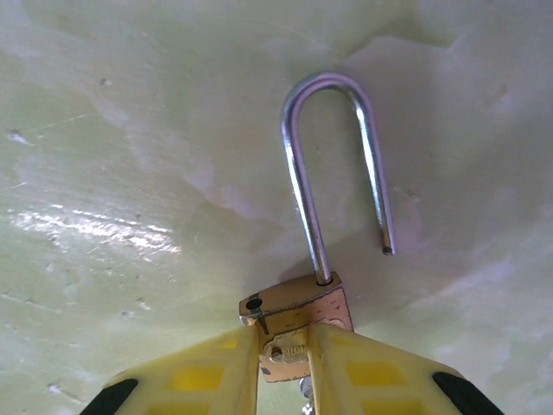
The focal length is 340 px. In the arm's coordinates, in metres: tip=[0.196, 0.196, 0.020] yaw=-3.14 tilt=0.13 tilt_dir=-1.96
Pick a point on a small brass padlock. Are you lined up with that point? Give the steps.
Small brass padlock: at (285, 309)
Going straight down, the gripper lands at: (284, 335)
Gap right in the picture ≈ 0.001 m
Gap up in the picture ≈ 0.008 m
Picture right, in the arm's axes = (cos(yaw), sin(yaw)) = (cos(-3.14), sin(-3.14)) = (-1.000, -0.002)
Picture up, in the arm's axes = (-sin(yaw), cos(yaw)) = (0.002, -1.000)
Move = gap right · picture right + gap up · picture up = 0.001 · (-1.000, -0.002) + 0.008 · (0.002, -1.000) = (-0.001, -0.008) m
Goal = tip + move = (0.196, 0.196) + (-0.001, -0.008) = (0.195, 0.188) m
Distance to move = √((-0.001)² + (-0.008)²) = 0.008 m
Lined up (within 0.02 m)? 0.008 < 0.02, so yes
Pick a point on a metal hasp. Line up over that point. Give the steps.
Metal hasp: at (321, 81)
Going straight down, the gripper lands at: (284, 335)
Gap right in the picture ≈ 0.011 m
Gap up in the picture ≈ 0.067 m
Picture right, in the arm's axes = (cos(yaw), sin(yaw)) = (cos(-3.14), sin(-3.14)) = (-1.000, -0.002)
Picture up, in the arm's axes = (-sin(yaw), cos(yaw)) = (0.002, -1.000)
Move = gap right · picture right + gap up · picture up = 0.011 · (-1.000, -0.002) + 0.067 · (0.002, -1.000) = (-0.011, -0.067) m
Goal = tip + move = (0.196, 0.196) + (-0.011, -0.067) = (0.185, 0.129) m
Distance to move = √((-0.011)² + (-0.067)²) = 0.068 m
Lined up before the move (within 0.02 m)? 0.068 ≥ 0.02, so no
